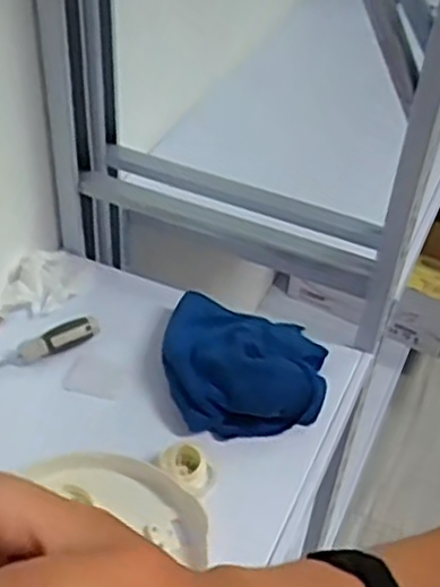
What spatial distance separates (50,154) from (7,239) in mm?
109

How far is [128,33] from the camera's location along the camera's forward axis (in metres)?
1.285

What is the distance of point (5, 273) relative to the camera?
0.925 metres

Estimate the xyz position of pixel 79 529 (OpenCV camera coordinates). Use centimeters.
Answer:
(-4.5, 7.5, 24.7)

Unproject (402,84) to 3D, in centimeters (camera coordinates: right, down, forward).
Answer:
(16.9, -19.3, 75.1)

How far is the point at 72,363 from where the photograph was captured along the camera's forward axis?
0.854 meters

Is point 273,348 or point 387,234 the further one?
point 387,234

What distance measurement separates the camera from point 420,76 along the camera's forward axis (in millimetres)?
759

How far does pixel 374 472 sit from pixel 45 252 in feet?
4.236

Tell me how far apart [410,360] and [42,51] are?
5.059 ft

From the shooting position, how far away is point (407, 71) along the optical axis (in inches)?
29.12

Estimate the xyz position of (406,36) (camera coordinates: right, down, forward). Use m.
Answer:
(0.167, -0.228, 0.725)

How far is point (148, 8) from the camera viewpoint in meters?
1.208

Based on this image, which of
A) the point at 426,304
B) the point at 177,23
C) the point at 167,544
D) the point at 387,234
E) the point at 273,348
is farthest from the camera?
the point at 426,304

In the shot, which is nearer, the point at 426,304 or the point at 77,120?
the point at 77,120

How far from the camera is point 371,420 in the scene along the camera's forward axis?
81.41 inches

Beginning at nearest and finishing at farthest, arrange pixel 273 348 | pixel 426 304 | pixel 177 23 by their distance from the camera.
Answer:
pixel 273 348 → pixel 177 23 → pixel 426 304

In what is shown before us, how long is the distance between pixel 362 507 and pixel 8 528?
1.809 metres

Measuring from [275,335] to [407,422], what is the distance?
1351 mm

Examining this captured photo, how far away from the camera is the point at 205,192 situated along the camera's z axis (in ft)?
3.161

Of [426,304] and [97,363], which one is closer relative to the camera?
[97,363]

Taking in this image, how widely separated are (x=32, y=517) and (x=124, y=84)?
48.68 inches

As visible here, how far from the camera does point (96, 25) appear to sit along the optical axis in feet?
2.912
